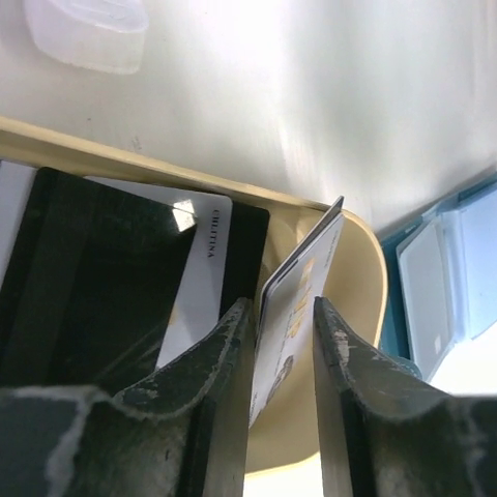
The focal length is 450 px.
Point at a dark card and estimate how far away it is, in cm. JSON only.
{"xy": [82, 315], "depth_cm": 14.5}
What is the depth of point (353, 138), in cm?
22.7
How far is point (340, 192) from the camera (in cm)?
22.6
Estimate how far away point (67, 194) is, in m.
0.137
